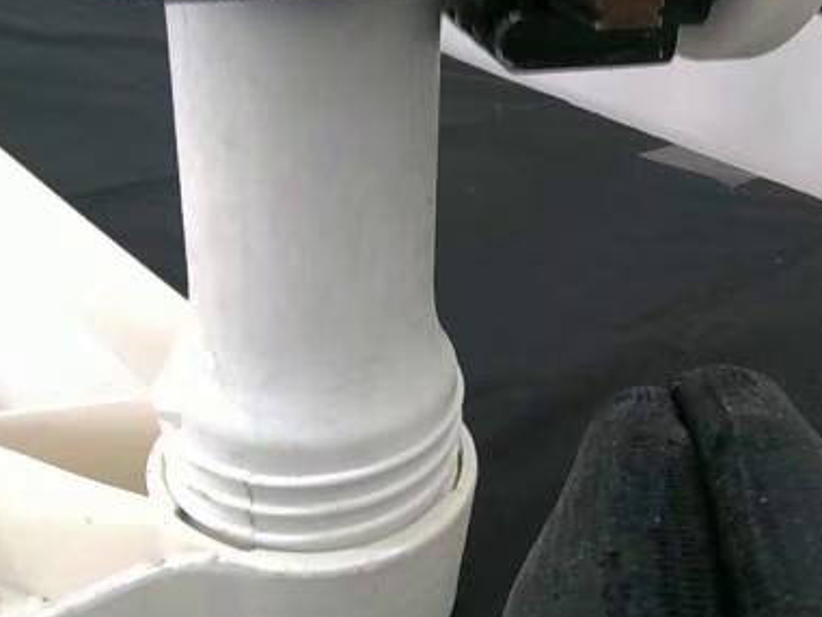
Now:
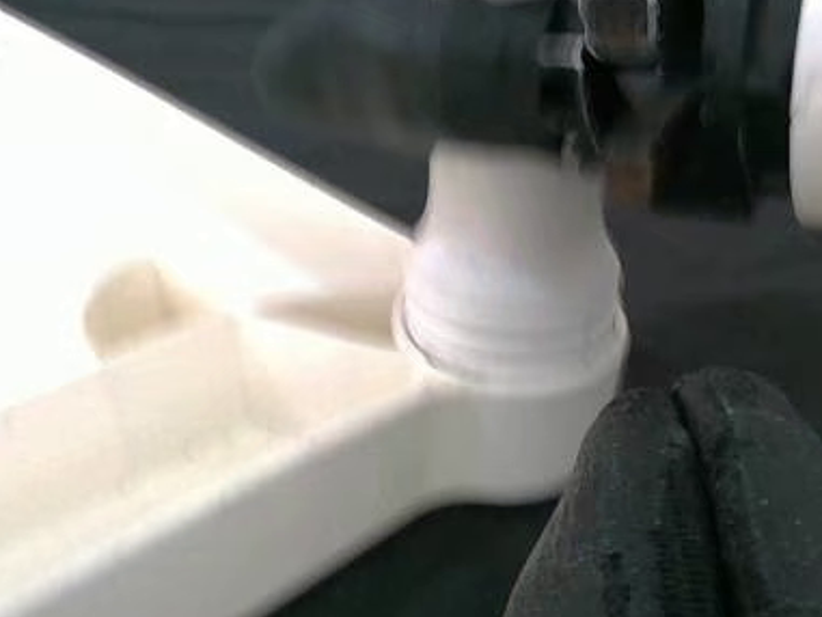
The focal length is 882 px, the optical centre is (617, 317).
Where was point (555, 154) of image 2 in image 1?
moved
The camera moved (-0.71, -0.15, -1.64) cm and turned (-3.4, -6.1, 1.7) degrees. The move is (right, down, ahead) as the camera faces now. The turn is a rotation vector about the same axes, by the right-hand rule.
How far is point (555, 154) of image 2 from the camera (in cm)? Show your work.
Match in image 1: it moved, so can't triangulate
Estimated depth: about 16.6 cm
